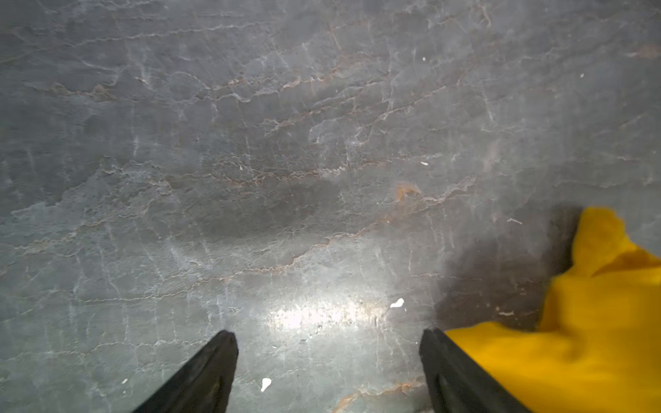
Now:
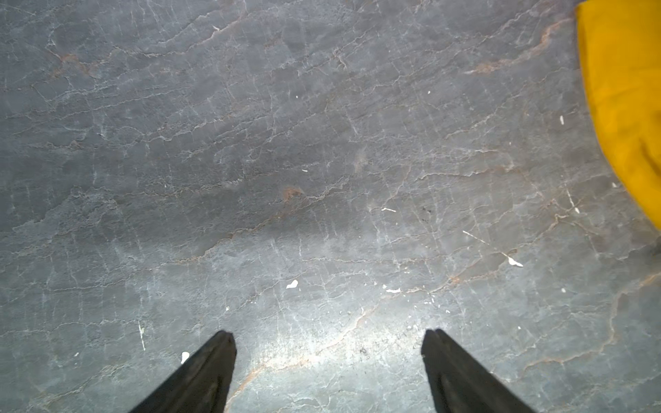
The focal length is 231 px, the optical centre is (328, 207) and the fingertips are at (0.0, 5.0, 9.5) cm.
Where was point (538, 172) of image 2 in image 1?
out of view
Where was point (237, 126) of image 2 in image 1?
[343, 92]
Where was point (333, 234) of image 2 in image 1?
[449, 246]
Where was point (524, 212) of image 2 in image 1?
[650, 233]
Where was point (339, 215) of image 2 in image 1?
[459, 224]
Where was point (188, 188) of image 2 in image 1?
[273, 173]
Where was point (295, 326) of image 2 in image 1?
[397, 349]
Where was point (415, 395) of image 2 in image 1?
out of view
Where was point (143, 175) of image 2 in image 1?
[208, 149]
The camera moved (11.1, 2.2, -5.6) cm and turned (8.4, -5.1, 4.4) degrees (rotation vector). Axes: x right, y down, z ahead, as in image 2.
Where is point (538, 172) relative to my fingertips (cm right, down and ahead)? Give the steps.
Match in image 1: out of view, so can't triangulate
Depth by eye: about 23.5 cm
Right of the camera: about 21.4 cm
Down from the camera: about -3.4 cm
Offset = (right, down, depth) - fingertips = (21.4, -3.4, 23.5) - (0.0, 5.0, 9.5) = (21.4, -8.4, 14.0) cm
Between the fingers? no
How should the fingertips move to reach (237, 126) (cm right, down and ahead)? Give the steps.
Match in image 1: (343, 92)
Lens distortion: small
With the camera's turn undone = (343, 92) rotated by (-8.4, 5.1, -4.4) degrees = (355, 129)
Shift in x = 355 - 237 = 118 px
Pixels from centre = 355 - 328 = 27 px
Depth = (focal length * move right - pixels from centre * move ahead) / shift = (231 * 11.1 - 27 * (-5.6)) / 118 = (2564.1 - (-151.2)) / 118 = 2715.3 / 118 = 23.0 cm
Right of the camera: about -9.1 cm
Down from the camera: about -7.6 cm
Offset = (right, down, depth) - fingertips = (-9.1, -7.6, 23.0) - (0.0, 5.0, 9.5) = (-9.1, -12.6, 13.5) cm
Between the fingers? no
